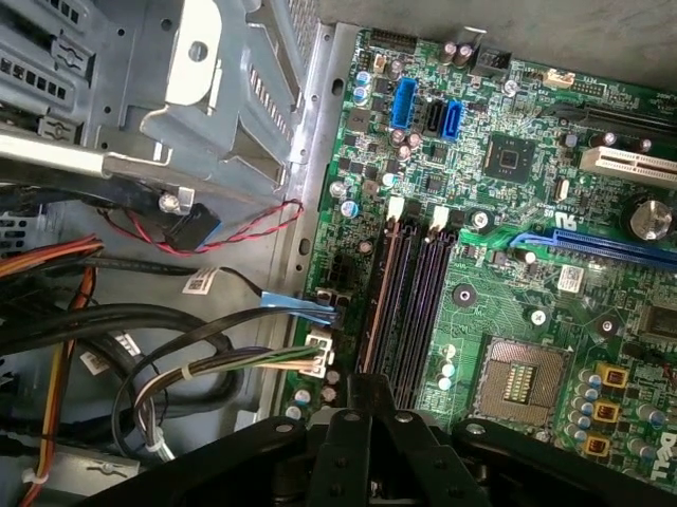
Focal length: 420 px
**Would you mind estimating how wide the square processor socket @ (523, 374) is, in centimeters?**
I'd put it at 4.2 cm.

